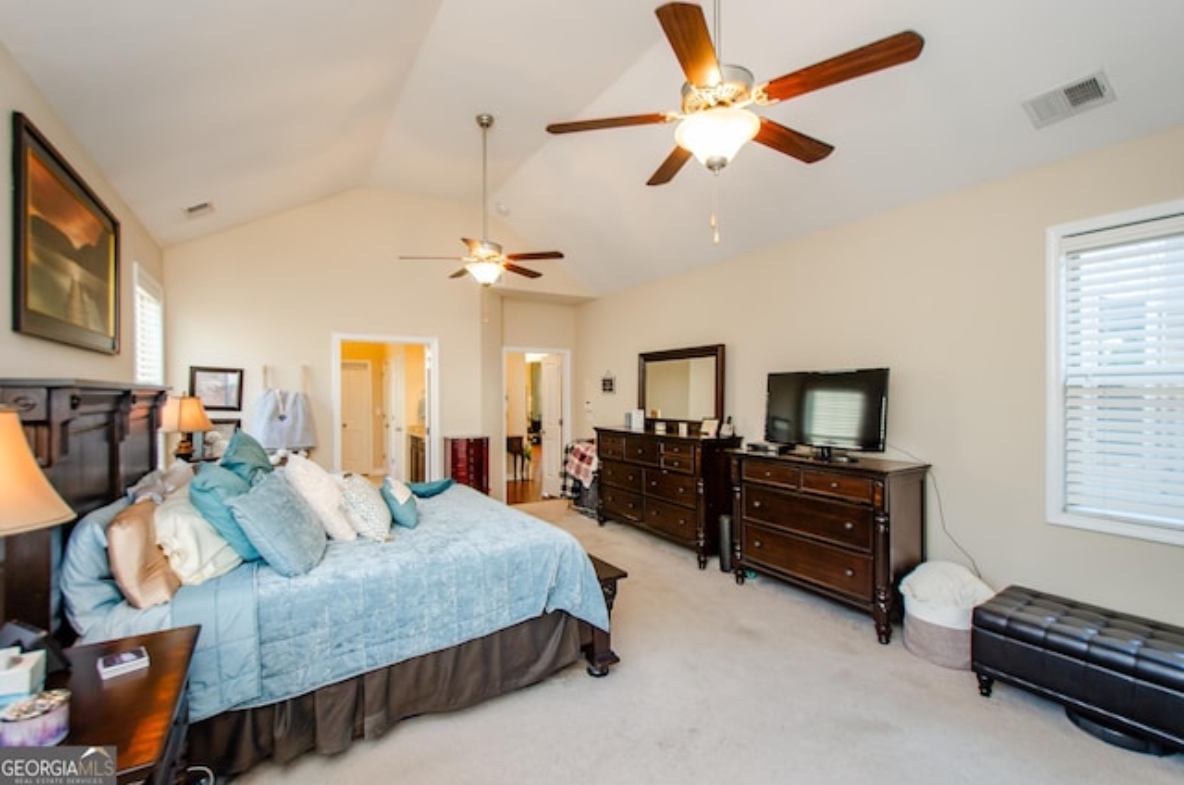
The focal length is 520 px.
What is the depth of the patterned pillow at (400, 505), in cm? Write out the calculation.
Edge pixels: (390, 476), (411, 529)
Real size: about 31.4 cm
Size in the image = sqrt((411 - 390)^2 + (529 - 476)^2) = 57 px
Depth = focal length * real size / size in the image = 520 * 31.4 / 57 = 286.5 cm
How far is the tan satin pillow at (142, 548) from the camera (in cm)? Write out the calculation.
Edge pixels: (129, 505), (159, 605)
Real size: about 37.1 cm
Size in the image = sqrt((159 - 129)^2 + (605 - 505)^2) = 104 px
Depth = focal length * real size / size in the image = 520 * 37.1 / 104 = 185.5 cm
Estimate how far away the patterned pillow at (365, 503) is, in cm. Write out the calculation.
Edge pixels: (348, 473), (381, 541)
Real size: about 38.7 cm
Size in the image = sqrt((381 - 348)^2 + (541 - 473)^2) = 76 px
Depth = focal length * real size / size in the image = 520 * 38.7 / 76 = 264.8 cm
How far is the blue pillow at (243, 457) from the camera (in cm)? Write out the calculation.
Edge pixels: (228, 442), (272, 470)
Real size: about 28.3 cm
Size in the image = sqrt((272 - 228)^2 + (470 - 442)^2) = 52 px
Depth = focal length * real size / size in the image = 520 * 28.3 / 52 = 283.0 cm
